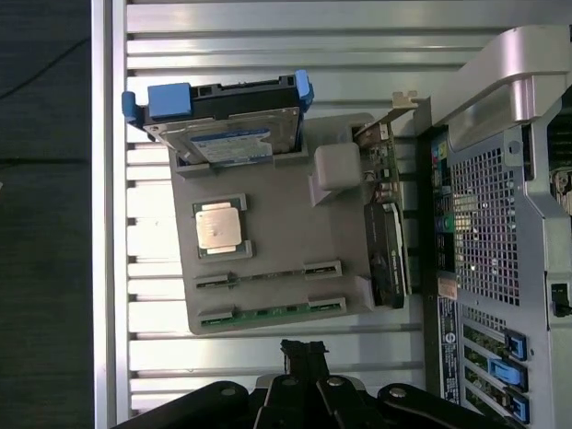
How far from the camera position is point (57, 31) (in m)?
1.264

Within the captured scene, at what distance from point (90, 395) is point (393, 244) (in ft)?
4.161

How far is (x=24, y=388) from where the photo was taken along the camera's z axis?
1178 mm

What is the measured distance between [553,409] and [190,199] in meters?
0.331

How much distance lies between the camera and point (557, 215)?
217mm

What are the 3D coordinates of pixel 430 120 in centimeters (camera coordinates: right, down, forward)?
(13.5, -8.8, 33.7)

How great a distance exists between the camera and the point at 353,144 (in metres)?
0.243

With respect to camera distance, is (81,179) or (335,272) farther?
(81,179)

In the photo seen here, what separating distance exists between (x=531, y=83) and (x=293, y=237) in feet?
0.767

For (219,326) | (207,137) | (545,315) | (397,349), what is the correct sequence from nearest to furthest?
(545,315) < (207,137) < (219,326) < (397,349)

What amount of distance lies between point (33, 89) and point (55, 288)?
692mm

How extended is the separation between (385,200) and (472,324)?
0.427 ft

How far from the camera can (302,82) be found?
22.2 cm

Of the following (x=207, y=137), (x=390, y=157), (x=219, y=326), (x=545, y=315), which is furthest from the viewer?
(x=219, y=326)

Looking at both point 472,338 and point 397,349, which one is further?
point 397,349

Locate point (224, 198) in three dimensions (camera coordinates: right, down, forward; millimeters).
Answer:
(-62, -16, 366)

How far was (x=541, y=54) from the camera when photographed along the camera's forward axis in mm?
221

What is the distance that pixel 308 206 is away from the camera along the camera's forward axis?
377 millimetres

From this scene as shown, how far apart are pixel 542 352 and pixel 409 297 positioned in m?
0.163

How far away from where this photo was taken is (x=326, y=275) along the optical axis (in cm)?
35.2

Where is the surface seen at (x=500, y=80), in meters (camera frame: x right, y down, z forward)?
(0.138, -0.086, 0.233)

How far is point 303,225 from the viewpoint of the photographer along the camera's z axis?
1.232ft

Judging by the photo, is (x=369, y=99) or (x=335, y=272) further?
(x=369, y=99)
